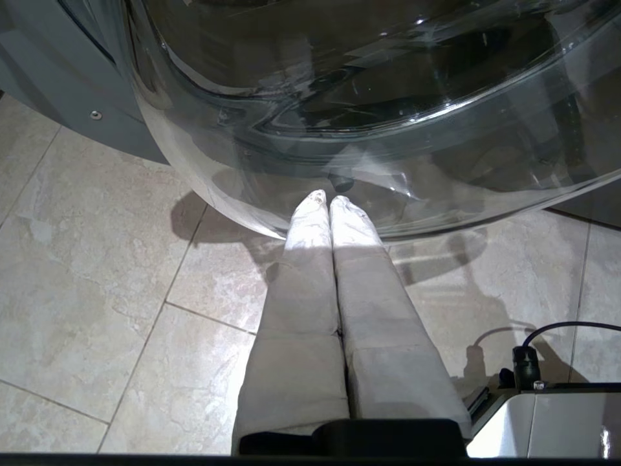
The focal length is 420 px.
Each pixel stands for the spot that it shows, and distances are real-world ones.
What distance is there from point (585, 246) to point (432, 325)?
326 millimetres

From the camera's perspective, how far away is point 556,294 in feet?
2.457

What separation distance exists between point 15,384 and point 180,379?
0.873 ft

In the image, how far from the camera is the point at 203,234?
0.737 m

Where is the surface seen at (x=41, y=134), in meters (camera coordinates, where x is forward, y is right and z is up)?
(0.764, -0.509, 0.185)

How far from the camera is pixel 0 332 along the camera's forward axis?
66.4 cm

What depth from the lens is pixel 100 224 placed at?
0.727 m

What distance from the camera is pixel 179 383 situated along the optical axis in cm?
66.2

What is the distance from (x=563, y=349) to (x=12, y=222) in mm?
974

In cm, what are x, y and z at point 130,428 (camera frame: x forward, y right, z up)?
(63.8, -28.4, -30.6)

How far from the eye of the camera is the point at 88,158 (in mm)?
760

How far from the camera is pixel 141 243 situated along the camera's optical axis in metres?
0.723

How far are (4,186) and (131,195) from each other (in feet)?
0.766

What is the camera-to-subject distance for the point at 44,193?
28.91 inches

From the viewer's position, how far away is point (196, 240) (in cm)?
73.3

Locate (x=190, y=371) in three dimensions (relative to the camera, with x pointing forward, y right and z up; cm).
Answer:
(66.8, -19.7, -22.5)

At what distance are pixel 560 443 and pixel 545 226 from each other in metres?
0.470

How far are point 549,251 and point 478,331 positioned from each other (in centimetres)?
20.6
